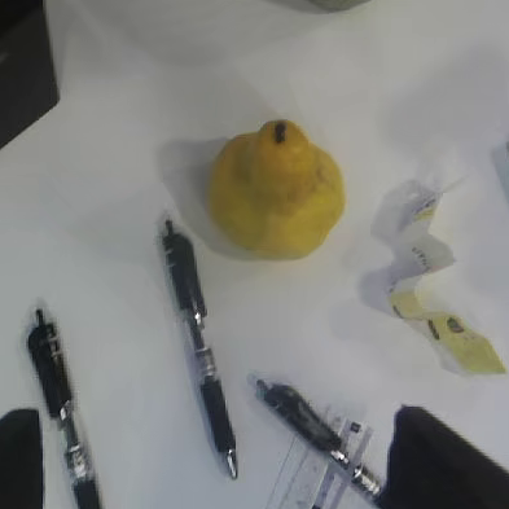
sideways and up-down fingertip shift to the ruler	right by 2.2 in, down by 6.4 in
jaw tips to the ruler forward along the gripper's pointing direction	7.6 in
the yellow pear horizontal side vs hand	right
the black pen located at (44, 345) distance along gripper axis	8.1 in
the black pen located at (44, 345) lateral offset from jaws	left by 3.5 in
the yellow pear forward distance from tips along the gripper's pointing direction	8.1 in
